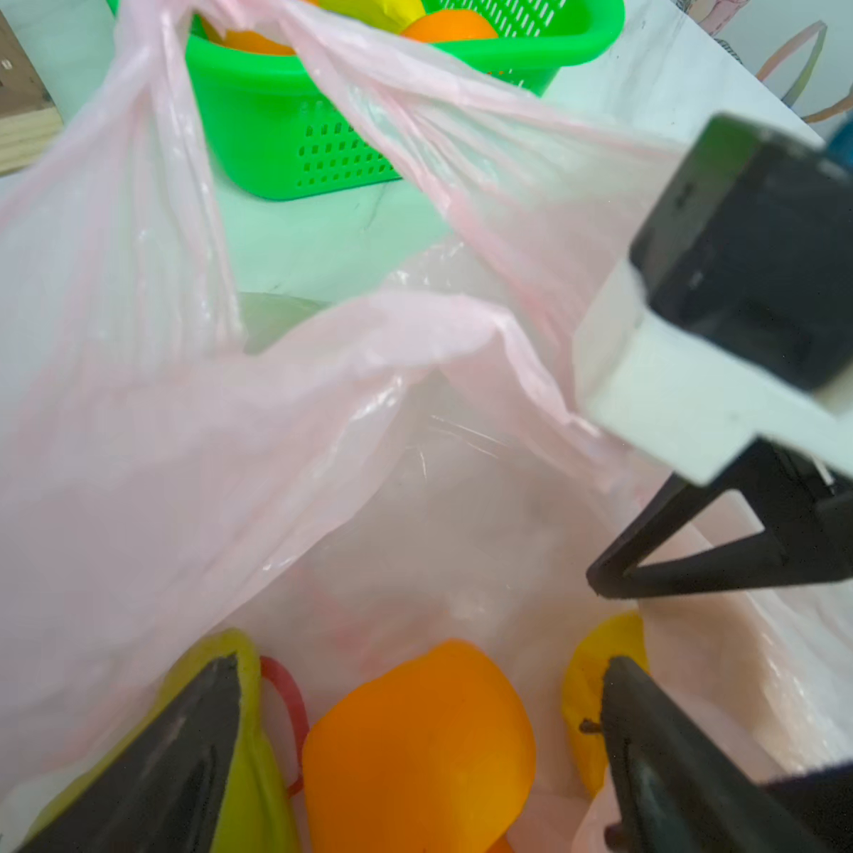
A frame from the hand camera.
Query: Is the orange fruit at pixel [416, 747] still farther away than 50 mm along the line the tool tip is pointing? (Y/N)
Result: N.
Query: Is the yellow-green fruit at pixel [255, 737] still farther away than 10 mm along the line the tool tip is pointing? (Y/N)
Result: Y.
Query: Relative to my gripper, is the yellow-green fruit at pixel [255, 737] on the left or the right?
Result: Left.
